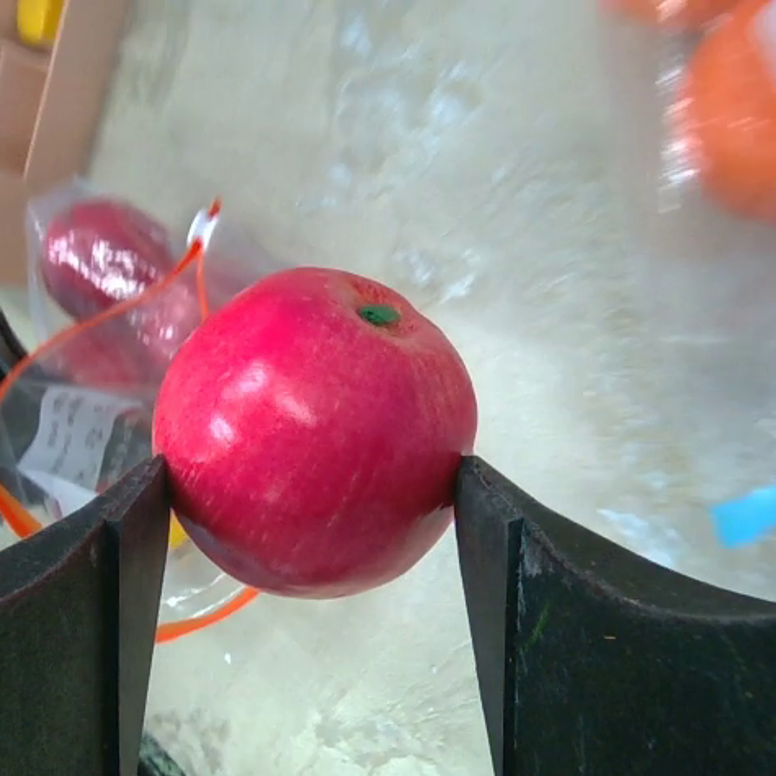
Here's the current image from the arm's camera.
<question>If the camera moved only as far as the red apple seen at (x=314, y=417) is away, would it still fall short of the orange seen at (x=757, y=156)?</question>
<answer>yes</answer>
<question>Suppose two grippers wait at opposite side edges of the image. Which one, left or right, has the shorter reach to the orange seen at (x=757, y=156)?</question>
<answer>right</answer>
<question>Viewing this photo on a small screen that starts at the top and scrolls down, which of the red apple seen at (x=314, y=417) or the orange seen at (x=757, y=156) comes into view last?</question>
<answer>the red apple</answer>
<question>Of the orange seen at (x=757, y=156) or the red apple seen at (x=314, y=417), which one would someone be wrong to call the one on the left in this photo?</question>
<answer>the orange</answer>
